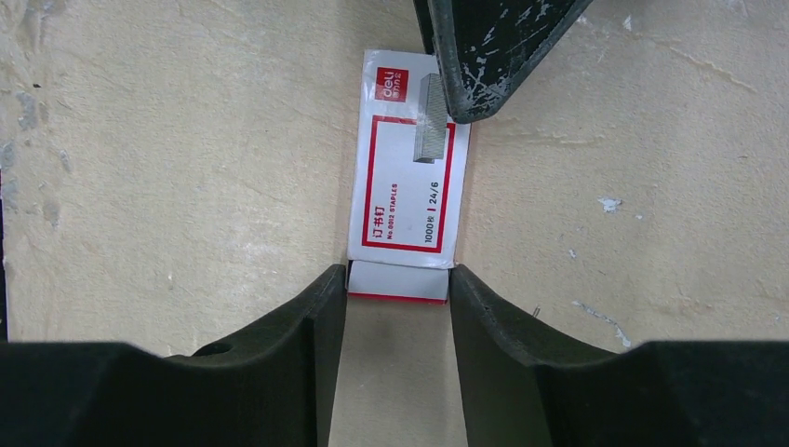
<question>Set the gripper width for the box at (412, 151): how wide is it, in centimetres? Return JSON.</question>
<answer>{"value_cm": 3.8}</answer>
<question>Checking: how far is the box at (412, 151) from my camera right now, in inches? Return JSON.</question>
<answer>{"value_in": 5.6}</answer>
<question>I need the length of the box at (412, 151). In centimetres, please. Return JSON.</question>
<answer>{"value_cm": 8.6}</answer>
